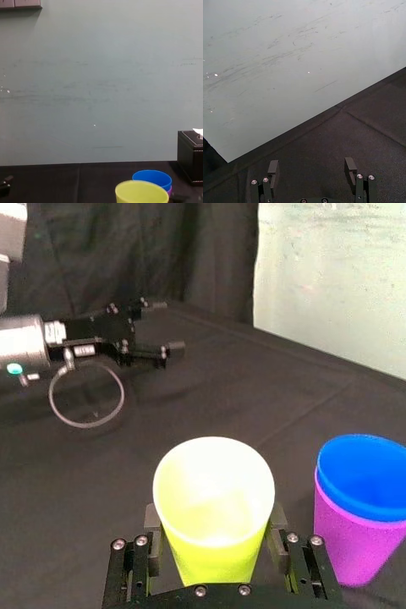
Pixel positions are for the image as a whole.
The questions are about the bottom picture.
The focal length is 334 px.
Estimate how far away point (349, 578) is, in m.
0.226
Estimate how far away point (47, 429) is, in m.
0.415
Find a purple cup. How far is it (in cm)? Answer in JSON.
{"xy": [354, 540], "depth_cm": 19.7}
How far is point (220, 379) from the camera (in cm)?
49.1
